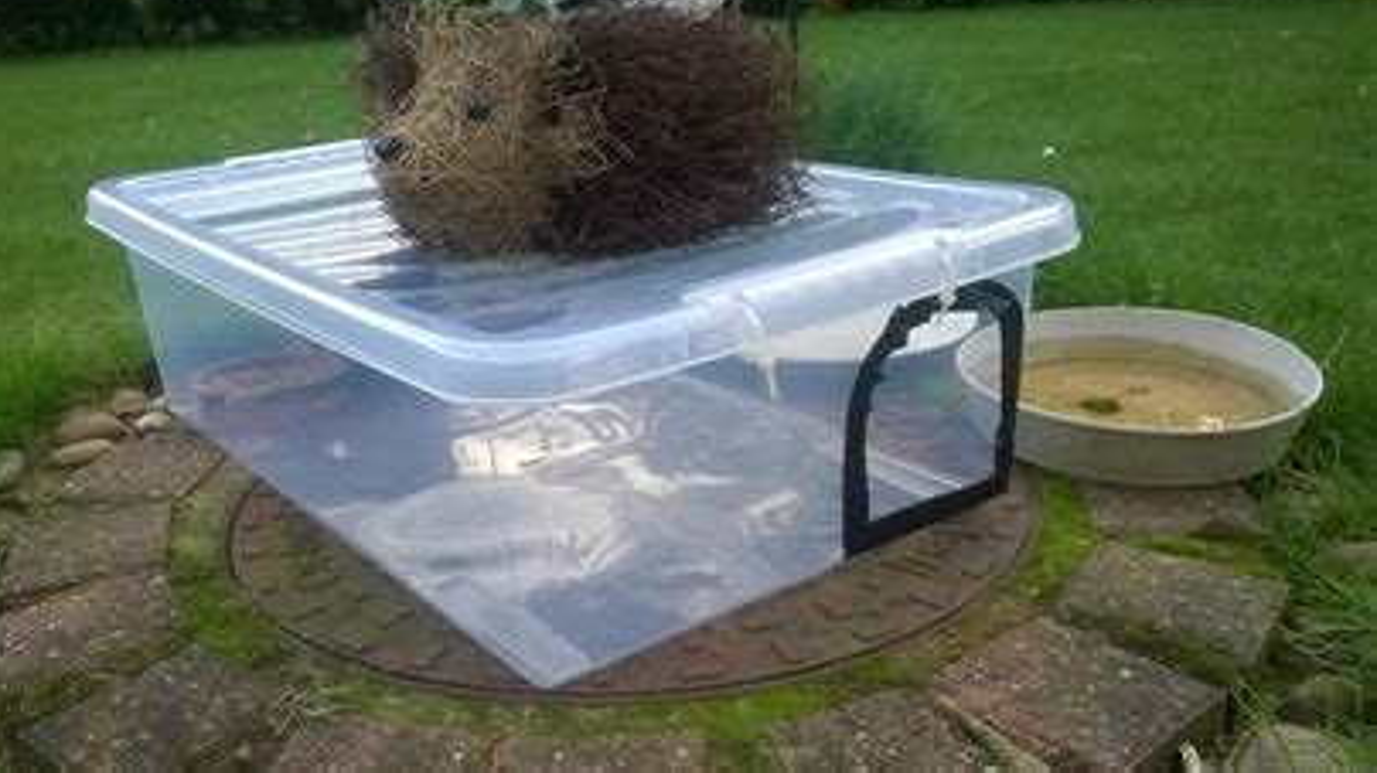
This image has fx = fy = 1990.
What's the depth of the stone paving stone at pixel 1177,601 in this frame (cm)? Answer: 121.5cm
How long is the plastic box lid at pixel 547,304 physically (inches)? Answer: 23.3in
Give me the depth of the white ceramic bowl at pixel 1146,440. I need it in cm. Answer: 132.0cm
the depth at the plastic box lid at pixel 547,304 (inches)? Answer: 45.8in
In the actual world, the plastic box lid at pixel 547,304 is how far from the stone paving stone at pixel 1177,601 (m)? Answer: 0.427m
